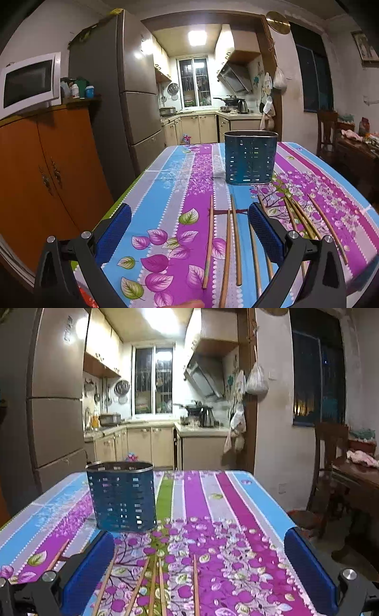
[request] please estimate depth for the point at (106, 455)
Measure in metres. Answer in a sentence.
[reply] The z-distance from the camera to the point at (106, 455) is 2.09 meters.
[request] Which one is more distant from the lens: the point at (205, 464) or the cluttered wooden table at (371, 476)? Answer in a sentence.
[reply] Of the point at (205, 464) and the cluttered wooden table at (371, 476), the one farther from the camera is the point at (205, 464).
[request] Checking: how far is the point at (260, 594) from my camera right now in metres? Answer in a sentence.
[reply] Along the camera's viewing axis, the point at (260, 594) is 0.25 meters out.
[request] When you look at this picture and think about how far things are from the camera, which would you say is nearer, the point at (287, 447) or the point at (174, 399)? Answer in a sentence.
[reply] Between the point at (174, 399) and the point at (287, 447), the nearer to the camera turns out to be the point at (287, 447).
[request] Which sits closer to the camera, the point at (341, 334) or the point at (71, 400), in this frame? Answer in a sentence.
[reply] Between the point at (341, 334) and the point at (71, 400), the one closer to the camera is the point at (71, 400).
